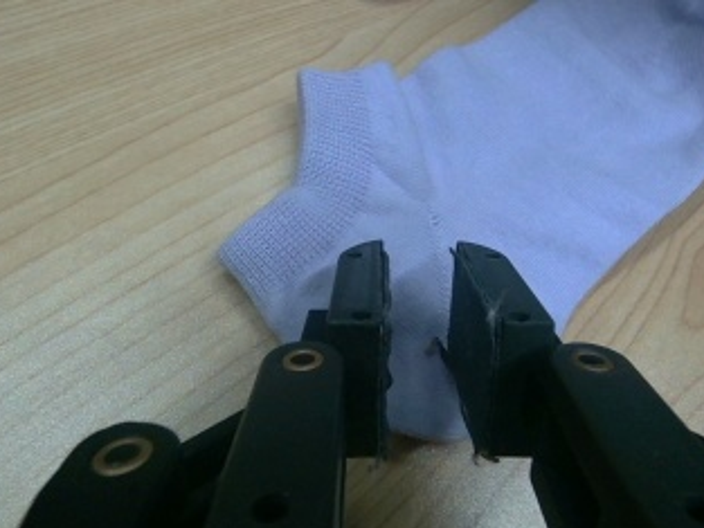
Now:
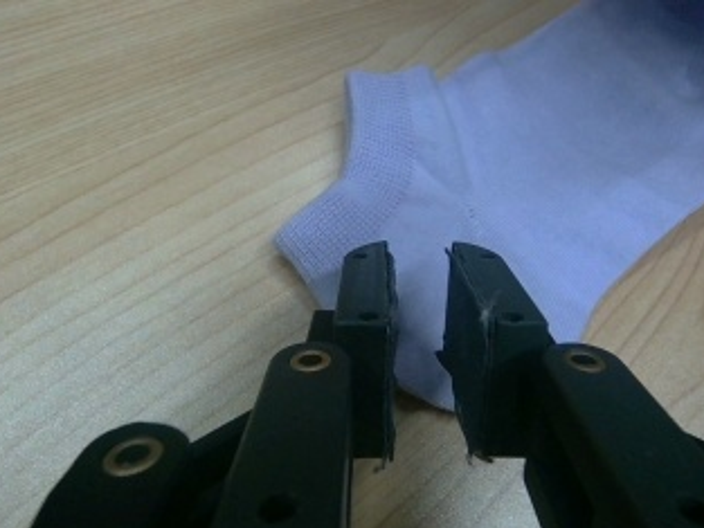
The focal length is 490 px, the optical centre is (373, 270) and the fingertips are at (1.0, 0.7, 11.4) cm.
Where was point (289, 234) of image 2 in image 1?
[232, 248]
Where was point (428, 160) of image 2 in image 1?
[388, 164]
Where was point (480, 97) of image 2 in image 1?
[443, 96]
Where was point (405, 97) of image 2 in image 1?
[363, 97]
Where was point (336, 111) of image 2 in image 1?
[288, 113]
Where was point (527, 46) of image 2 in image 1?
[493, 39]
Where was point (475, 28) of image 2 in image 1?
[438, 21]
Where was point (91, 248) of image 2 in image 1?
[13, 269]
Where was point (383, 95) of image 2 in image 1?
[339, 95]
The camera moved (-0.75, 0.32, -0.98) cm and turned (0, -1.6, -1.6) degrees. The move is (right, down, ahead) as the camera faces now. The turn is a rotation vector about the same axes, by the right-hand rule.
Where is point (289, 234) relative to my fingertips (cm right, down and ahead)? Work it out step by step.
In image 1: (232, 248)
Lens distortion: small
With the camera's turn undone = (232, 248) rotated by (0, 1.6, 1.6) degrees = (247, 244)
Shift in x = 247 - 289 = -42 px
Pixels from centre = 247 - 373 = -126 px
Depth = (focal length × move right - pixels from centre × move ahead) / shift = (490 × (-0.75) - (-126) × (-0.98)) / (-42) = (-367.5 - 123.48) / (-42) = -490.98 / (-42) = 11.7 cm
Right of the camera = (x - centre x) × depth / focal length = (289 - 373) × 11.7 / 490 = -2.0 cm
Down from the camera = (y - centre y) × depth / focal length = (234 - 270) × 11.7 / 490 = -0.9 cm
Offset = (right, down, depth) - fingertips = (-2.0, -0.9, 11.7) - (1.0, 0.7, 11.4) = (-3.0, -1.6, 0.3) cm
Between the fingers? maybe
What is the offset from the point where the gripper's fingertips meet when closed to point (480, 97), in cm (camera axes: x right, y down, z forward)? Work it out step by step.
In image 1: (443, 96)
Lens distortion: small
With the camera's turn undone = (443, 96) rotated by (0, 1.6, 1.6) degrees = (462, 97)
Shift in x = 462 - 480 = -18 px
Pixels from centre = 462 - 373 = 89 px
Depth = (focal length × move right - pixels from centre × move ahead) / shift = (490 × (-0.75) - 89 × (-0.98)) / (-18) = (-367.5 - (-87.22)) / (-18) = -280.28 / (-18) = 15.6 cm
Right of the camera = (x - centre x) × depth / focal length = (480 - 373) × 15.6 / 490 = 3.4 cm
Down from the camera = (y - centre y) × depth / focal length = (97 - 270) × 15.6 / 490 = -5.5 cm
Offset = (right, down, depth) - fingertips = (3.4, -5.5, 15.6) - (1.0, 0.7, 11.4) = (2.4, -6.2, 4.2) cm
Between the fingers? no
